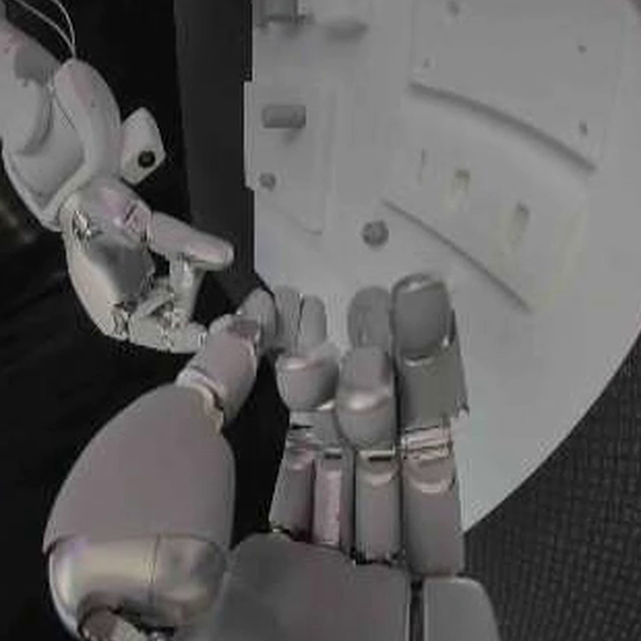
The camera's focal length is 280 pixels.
**Question:** What's the range from the camera to the surface at (x=21, y=327), in inches?
**Answer:** 34.5 inches.

**Question:** Do you think the surface at (x=46, y=385) or the surface at (x=23, y=464) is closer to the camera?
**Answer:** The surface at (x=23, y=464).

**Question:** Let me know the depth of the surface at (x=276, y=253). [inches]
**Answer:** 14.1 inches.

